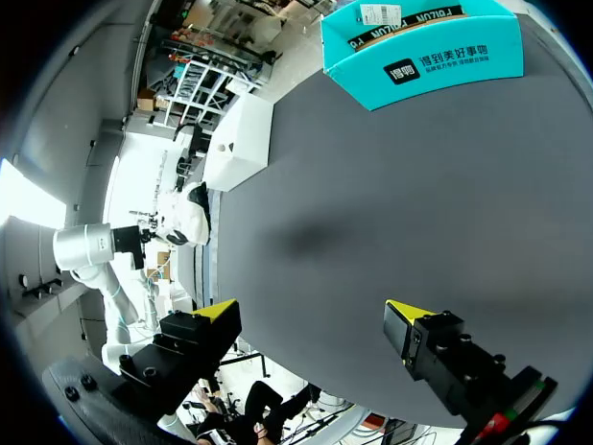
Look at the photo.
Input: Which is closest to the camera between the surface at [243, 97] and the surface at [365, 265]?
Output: The surface at [365, 265].
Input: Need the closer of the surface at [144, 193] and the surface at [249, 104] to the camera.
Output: The surface at [249, 104].
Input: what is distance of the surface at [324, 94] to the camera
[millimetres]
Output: 518 millimeters.
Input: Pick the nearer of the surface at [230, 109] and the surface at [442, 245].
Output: The surface at [442, 245].
